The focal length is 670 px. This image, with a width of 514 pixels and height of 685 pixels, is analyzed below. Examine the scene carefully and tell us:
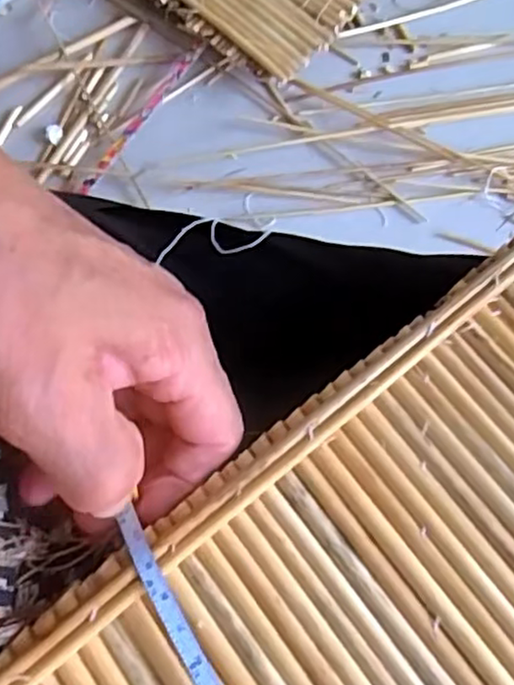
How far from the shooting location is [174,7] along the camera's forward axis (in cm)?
73.5

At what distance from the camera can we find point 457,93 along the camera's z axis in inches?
28.76

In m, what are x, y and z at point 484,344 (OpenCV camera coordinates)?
(0.081, 0.000, 0.236)

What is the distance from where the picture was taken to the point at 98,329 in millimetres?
181

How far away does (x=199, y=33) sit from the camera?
29.00 inches

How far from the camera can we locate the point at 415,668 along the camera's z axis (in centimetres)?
21.4

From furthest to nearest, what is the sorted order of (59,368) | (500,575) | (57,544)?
(57,544) > (500,575) > (59,368)

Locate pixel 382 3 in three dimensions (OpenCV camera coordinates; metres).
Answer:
(0.150, -0.409, 0.759)

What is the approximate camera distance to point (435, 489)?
8.90 inches

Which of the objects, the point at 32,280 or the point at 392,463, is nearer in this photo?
the point at 32,280

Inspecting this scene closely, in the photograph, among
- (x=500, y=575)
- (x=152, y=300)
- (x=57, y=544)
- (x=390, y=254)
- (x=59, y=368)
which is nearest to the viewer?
(x=59, y=368)

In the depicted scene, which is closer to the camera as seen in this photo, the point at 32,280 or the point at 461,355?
the point at 32,280

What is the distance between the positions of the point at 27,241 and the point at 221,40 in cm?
63.5

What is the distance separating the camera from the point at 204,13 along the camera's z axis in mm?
716

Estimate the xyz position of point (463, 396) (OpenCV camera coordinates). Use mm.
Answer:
(72, 18, 234)

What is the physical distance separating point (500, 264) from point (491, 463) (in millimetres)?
69

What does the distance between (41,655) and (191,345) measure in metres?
0.10

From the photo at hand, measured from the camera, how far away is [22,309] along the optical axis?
17.1 cm

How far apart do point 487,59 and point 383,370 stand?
0.65 meters

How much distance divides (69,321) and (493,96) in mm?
690

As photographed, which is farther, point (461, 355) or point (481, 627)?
point (461, 355)

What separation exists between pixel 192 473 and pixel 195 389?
0.04 metres

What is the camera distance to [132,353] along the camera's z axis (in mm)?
193
